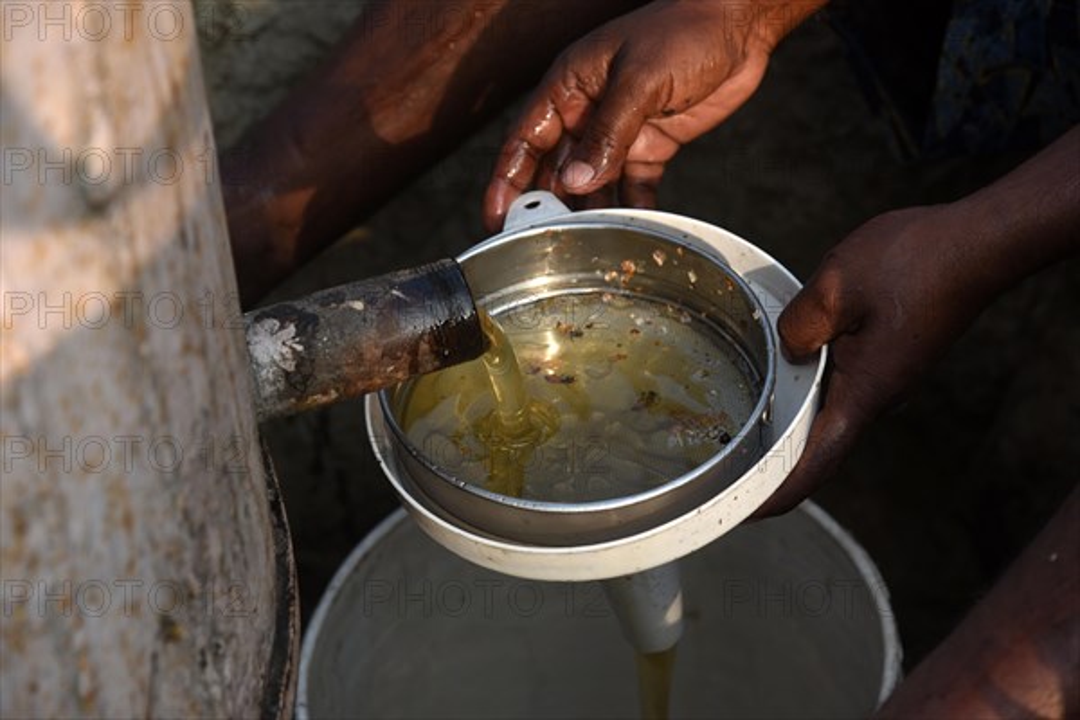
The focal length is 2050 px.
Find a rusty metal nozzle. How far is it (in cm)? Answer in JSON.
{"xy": [360, 337], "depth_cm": 94.8}
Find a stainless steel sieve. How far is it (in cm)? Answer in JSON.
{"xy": [625, 274], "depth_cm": 116.1}
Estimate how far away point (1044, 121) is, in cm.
132.5
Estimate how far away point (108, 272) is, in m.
0.79
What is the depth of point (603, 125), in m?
1.21
